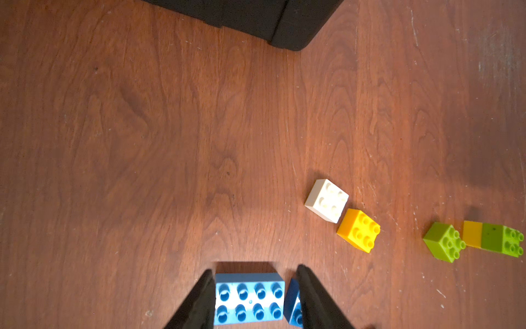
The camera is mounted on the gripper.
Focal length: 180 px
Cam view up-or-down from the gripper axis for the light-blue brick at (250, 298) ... down
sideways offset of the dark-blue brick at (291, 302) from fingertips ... right 1 inch
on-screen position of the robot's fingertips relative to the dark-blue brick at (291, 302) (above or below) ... above
